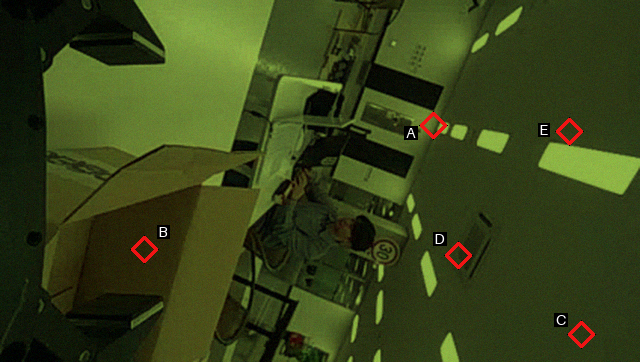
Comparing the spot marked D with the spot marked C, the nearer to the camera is the spot marked C.
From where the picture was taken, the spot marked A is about 26 feet away.
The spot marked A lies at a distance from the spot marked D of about 14 feet.
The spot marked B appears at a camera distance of 1 foot.
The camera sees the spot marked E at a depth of 10 feet.
